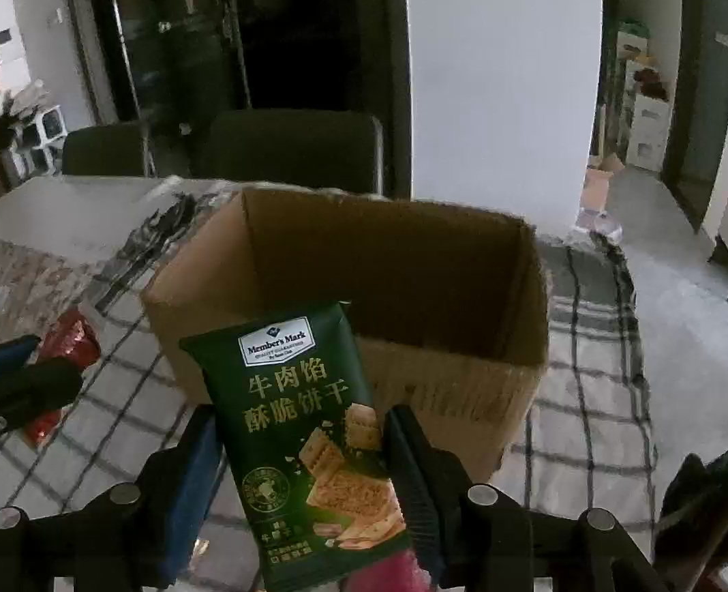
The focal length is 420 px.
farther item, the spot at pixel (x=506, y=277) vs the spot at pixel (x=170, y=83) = The spot at pixel (x=170, y=83).
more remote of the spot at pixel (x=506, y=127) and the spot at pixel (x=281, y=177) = The spot at pixel (x=506, y=127).
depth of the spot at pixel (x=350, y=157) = 679 millimeters.
